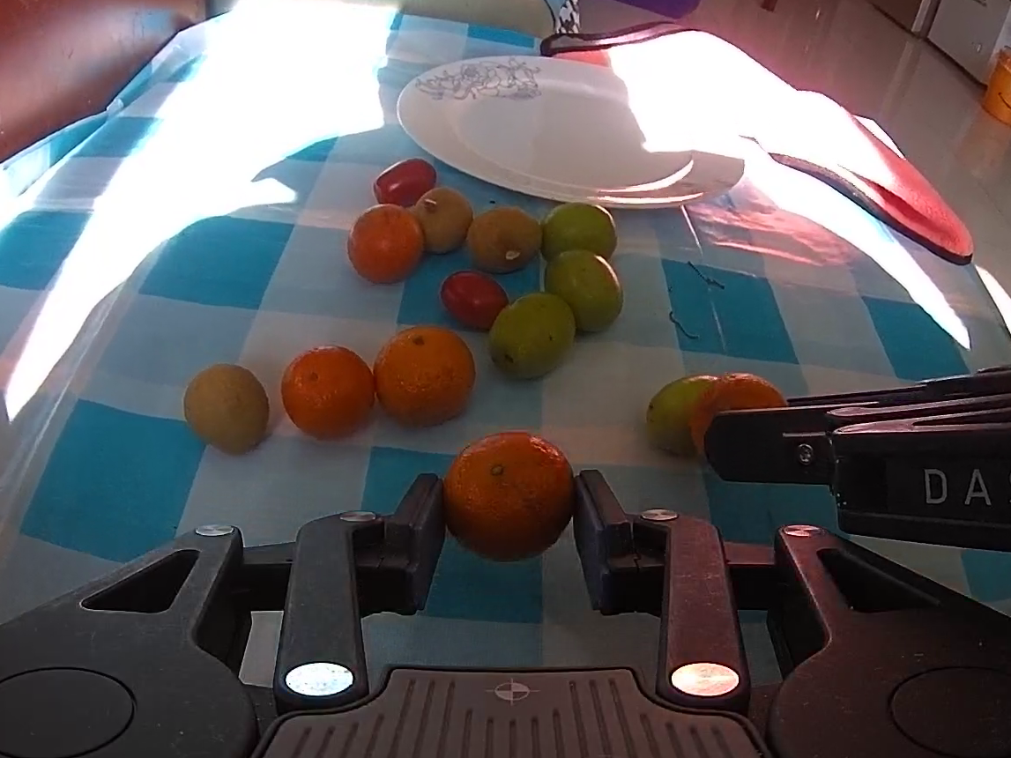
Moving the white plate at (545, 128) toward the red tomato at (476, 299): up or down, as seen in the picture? Down
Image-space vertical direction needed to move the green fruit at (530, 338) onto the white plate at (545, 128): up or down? Up
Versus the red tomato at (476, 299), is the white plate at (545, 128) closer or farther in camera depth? Farther
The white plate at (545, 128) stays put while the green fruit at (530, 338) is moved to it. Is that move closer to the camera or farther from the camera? Farther
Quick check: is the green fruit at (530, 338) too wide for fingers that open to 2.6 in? No
